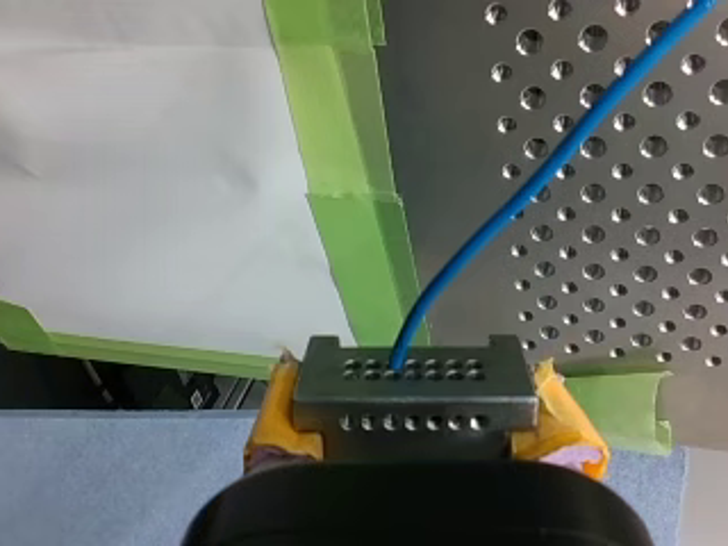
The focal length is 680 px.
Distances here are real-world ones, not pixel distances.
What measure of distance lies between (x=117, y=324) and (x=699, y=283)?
1.122 feet

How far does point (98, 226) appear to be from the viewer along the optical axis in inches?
14.94

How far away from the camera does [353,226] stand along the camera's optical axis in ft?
1.016

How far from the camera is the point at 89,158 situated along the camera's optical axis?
0.344 m

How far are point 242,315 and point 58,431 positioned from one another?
16.3 centimetres

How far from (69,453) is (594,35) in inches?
16.20

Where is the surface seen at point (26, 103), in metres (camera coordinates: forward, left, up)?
(0.336, 0.159, 0.080)

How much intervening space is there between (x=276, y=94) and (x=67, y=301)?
24.7cm

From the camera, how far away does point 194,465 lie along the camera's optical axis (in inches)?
17.57

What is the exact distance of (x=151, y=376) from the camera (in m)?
0.897

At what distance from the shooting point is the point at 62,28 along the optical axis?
0.293 metres

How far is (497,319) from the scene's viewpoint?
32.2 cm

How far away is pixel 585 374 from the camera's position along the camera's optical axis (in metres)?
0.329

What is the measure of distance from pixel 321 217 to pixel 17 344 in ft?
1.020

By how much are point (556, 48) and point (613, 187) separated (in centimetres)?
5.9

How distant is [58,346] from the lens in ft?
1.614

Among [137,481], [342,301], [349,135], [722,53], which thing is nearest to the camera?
[722,53]

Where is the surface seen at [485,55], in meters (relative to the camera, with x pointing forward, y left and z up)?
(0.234, -0.042, 0.074)

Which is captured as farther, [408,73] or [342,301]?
[342,301]

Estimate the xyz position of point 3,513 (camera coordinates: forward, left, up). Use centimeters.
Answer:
(50.5, 25.9, -17.3)

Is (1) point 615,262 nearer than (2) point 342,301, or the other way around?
(1) point 615,262

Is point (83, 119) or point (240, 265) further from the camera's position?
point (240, 265)

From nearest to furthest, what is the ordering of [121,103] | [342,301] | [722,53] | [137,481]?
[722,53]
[121,103]
[342,301]
[137,481]
